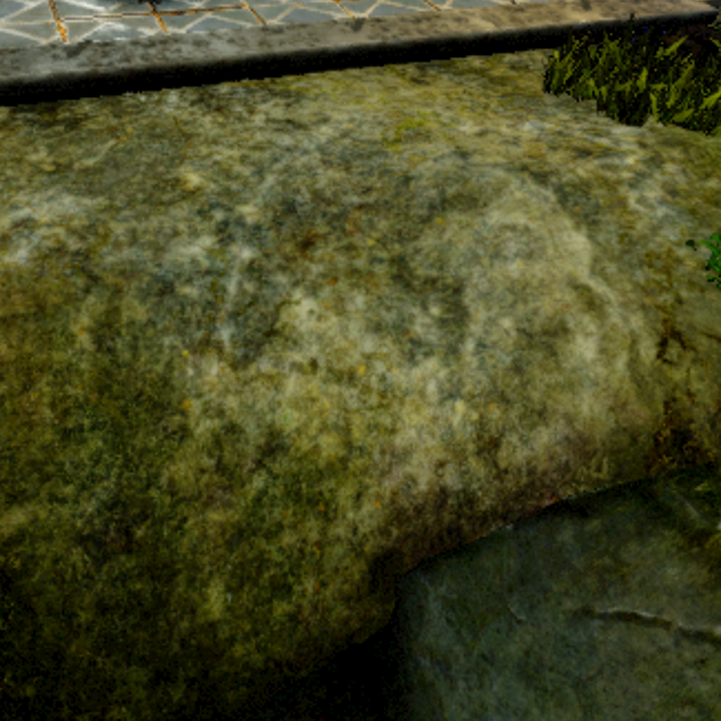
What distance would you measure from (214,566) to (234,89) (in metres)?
4.45

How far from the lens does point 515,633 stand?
3.76m

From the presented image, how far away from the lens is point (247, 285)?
4783mm

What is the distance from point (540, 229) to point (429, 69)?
3.24 metres

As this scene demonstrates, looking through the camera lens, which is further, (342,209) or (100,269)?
(342,209)

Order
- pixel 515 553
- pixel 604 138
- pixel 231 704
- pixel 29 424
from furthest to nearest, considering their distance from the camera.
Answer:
pixel 604 138 > pixel 231 704 > pixel 29 424 > pixel 515 553

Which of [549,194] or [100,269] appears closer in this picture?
[100,269]

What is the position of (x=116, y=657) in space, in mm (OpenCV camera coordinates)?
(-1466, 1741, 4257)

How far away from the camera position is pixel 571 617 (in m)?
3.57

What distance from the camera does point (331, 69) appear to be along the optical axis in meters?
7.16

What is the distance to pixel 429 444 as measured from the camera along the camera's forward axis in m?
4.61

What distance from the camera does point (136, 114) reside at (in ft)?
19.7

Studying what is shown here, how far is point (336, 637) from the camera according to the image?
4.65 meters

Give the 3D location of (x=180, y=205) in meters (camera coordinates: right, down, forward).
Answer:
(-1.38, -1.19, 5.16)

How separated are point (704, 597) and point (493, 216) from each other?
272 cm

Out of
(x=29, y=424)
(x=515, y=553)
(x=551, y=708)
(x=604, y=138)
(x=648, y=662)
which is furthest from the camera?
(x=604, y=138)

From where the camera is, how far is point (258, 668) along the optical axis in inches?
180

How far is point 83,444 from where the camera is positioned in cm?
430

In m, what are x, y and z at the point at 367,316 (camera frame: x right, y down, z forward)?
(0.02, -0.31, 4.78)

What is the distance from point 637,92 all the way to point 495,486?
12.8 feet

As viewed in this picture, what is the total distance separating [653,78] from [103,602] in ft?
20.2

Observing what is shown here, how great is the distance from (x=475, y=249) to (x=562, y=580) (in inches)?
87.8

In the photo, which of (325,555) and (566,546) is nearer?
(566,546)
